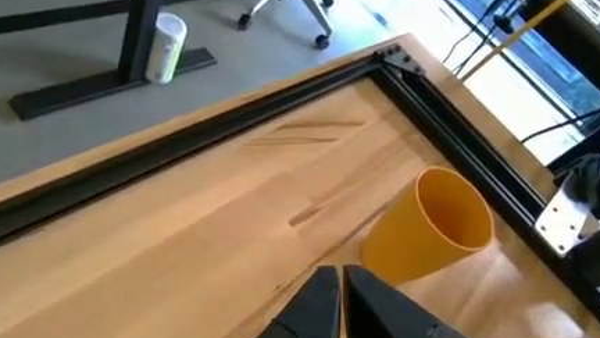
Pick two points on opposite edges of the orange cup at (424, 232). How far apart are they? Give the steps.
Real size ≈ 6.9 cm
Endpoints: (394, 199), (453, 262)
Apparent size = √((453 − 394)² + (262 − 199)²) = 86 px
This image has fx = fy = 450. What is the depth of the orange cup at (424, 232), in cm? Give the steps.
Distance = focal length × real size / apparent size = 450 × 6.9 / 86 = 36.1 cm
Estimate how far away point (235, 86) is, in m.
1.73
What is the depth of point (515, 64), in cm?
307.9
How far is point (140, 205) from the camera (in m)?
0.36
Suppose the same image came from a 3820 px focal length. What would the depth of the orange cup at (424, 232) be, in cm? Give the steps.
Distance = focal length × real size / apparent size = 3820 × 6.9 / 86 = 306.5 cm
